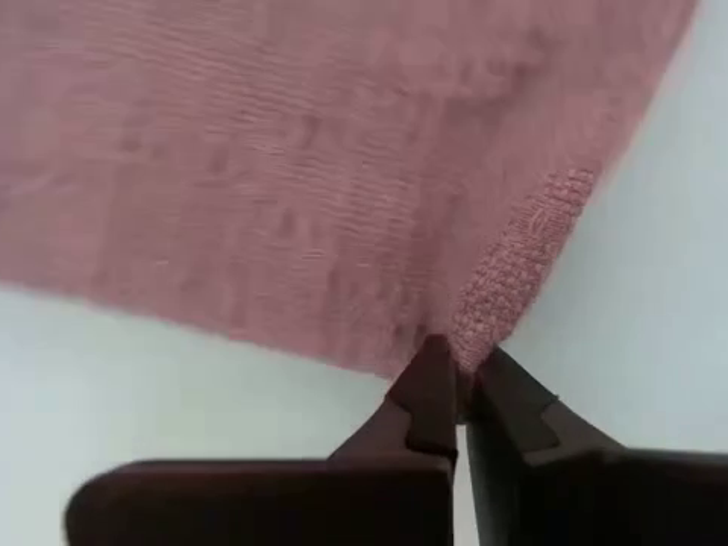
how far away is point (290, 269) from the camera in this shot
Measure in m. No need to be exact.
0.13m
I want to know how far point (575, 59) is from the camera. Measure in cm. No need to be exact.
11cm
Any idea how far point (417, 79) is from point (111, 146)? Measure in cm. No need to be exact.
8cm
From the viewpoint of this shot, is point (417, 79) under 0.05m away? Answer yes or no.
no
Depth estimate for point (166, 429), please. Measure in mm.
146mm
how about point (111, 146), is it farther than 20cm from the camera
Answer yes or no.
no
